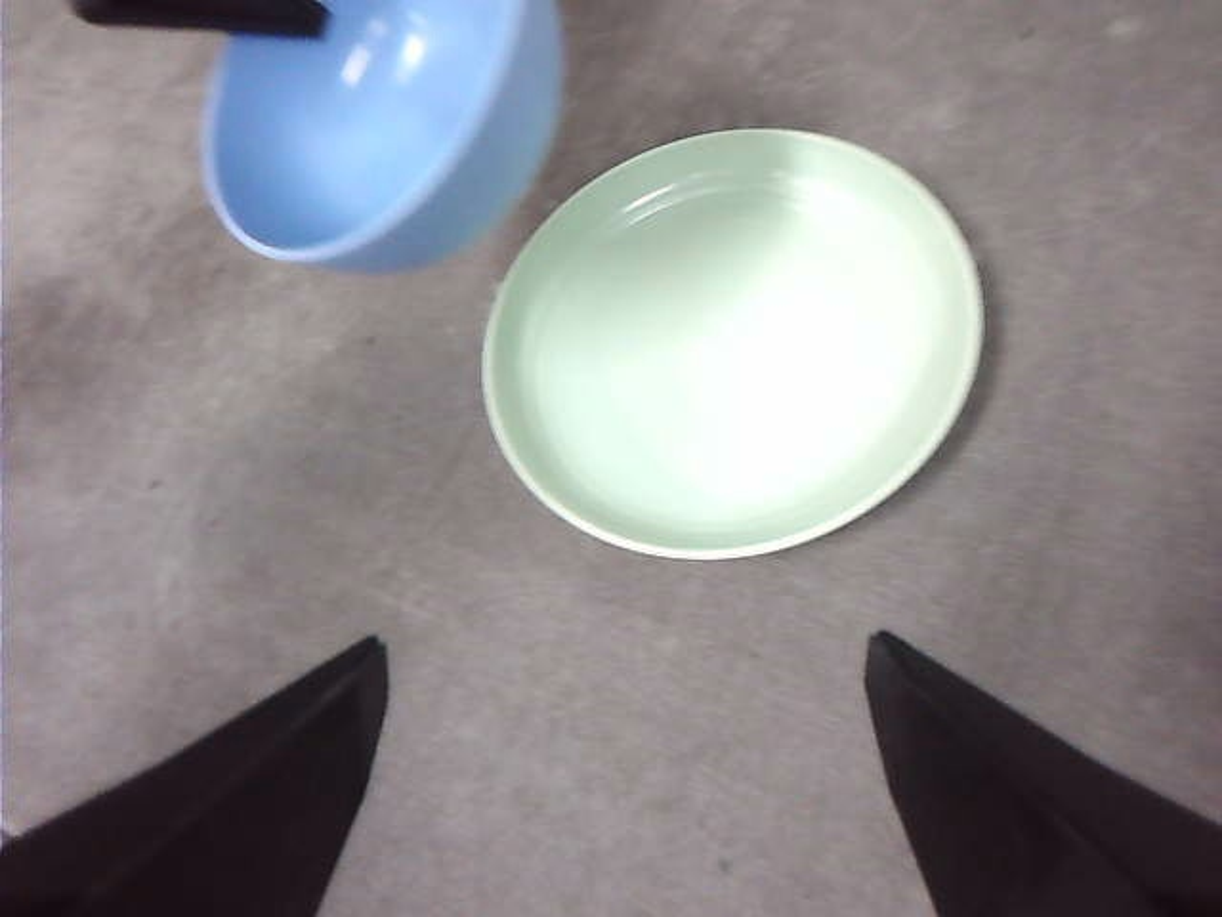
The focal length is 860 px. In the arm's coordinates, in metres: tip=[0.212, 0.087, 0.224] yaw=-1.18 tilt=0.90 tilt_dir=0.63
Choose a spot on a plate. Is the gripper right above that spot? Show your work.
Plate: pixel (736, 344)
Where the gripper would land: (789, 815)
Gap right in the image ≈ -0.005 m
Gap up in the image ≈ 0.184 m
Image right, in the arm's axes = (cos(yaw), sin(yaw)) = (cos(-1.18), sin(-1.18)) = (0.381, -0.925)
Image up, in the arm's axes = (-sin(yaw), cos(yaw)) = (0.925, 0.381)
Move = gap right × image right + gap up × image up = -0.005 × (0.381, -0.925) + 0.184 × (0.925, 0.381) = (0.168, 0.075) m
Goal = tip + move = (0.212, 0.087) + (0.168, 0.075) = (0.380, 0.162) m
Length of the move = √(0.168² + 0.075²) = 0.184 m
Lined up (within 0.02 m)? 0.184 ≥ 0.02, so no
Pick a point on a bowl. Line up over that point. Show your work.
Bowl: pixel (373, 125)
Where the gripper would land: (789, 815)
Gap right in the image ≈ -0.127 m
Gap up in the image ≈ 0.240 m
Image right, in the arm's axes = (cos(yaw), sin(yaw)) = (cos(-1.18), sin(-1.18)) = (0.381, -0.925)
Image up, in the arm's axes = (-sin(yaw), cos(yaw)) = (0.925, 0.381)
Move = gap right × image right + gap up × image up = -0.127 × (0.381, -0.925) + 0.240 × (0.925, 0.381) = (0.174, 0.209) m
Goal = tip + move = (0.212, 0.087) + (0.174, 0.209) = (0.386, 0.296) m
Length of the move = √(0.174² + 0.209²) = 0.272 m
Lined up already (within 0.02 m)? 0.272 ≥ 0.02, so no
